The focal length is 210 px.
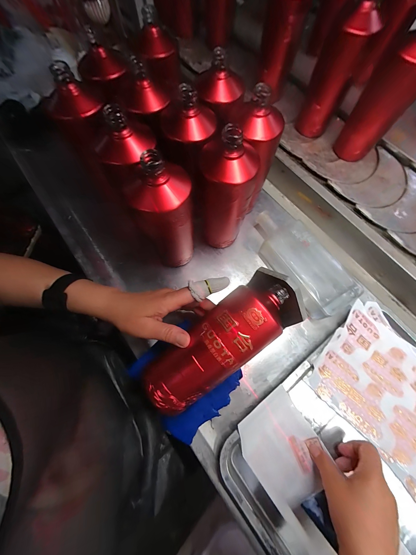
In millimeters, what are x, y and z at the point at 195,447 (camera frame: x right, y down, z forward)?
(-19, 255, 313)

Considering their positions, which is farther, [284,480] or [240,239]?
[240,239]

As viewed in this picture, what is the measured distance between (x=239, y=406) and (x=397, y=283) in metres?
0.391

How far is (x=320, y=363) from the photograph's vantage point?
0.349m

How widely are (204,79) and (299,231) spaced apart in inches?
11.61

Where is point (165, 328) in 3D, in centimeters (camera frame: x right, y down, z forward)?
(-5.3, 6.4, 26.1)

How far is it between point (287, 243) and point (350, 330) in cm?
18.7

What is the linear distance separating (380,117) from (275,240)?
322 mm

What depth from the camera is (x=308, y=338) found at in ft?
1.228

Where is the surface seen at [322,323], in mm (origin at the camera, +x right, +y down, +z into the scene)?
(213, 84, 387)

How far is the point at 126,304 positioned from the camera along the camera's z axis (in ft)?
0.916

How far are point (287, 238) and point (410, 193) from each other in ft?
1.062

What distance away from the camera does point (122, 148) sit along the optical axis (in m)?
0.280

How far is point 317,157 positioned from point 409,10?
0.369 m

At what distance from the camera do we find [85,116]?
0.301 metres

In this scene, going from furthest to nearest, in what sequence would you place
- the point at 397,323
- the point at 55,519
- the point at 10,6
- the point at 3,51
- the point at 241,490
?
the point at 3,51 > the point at 10,6 > the point at 397,323 > the point at 241,490 > the point at 55,519

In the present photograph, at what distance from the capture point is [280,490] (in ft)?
0.979

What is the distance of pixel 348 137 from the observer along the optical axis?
0.452 metres

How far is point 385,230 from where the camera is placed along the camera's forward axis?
42.0 cm

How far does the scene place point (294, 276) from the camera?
1.206 ft

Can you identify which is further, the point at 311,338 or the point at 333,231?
the point at 333,231

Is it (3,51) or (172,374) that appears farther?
(3,51)

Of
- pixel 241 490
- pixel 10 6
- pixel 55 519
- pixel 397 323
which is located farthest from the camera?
pixel 10 6
